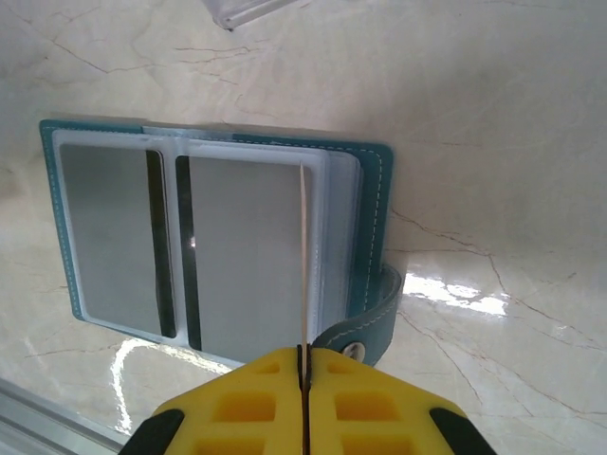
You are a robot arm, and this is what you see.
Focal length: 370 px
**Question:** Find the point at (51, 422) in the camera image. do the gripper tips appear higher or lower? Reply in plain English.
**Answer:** In the camera image, the gripper tips appear higher than the point at (51, 422).

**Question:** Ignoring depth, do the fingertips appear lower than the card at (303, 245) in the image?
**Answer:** Yes.

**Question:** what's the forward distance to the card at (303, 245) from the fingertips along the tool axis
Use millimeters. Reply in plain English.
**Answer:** 49 mm more.

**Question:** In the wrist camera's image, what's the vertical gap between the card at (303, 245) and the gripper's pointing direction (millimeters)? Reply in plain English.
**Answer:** About 8 mm up.

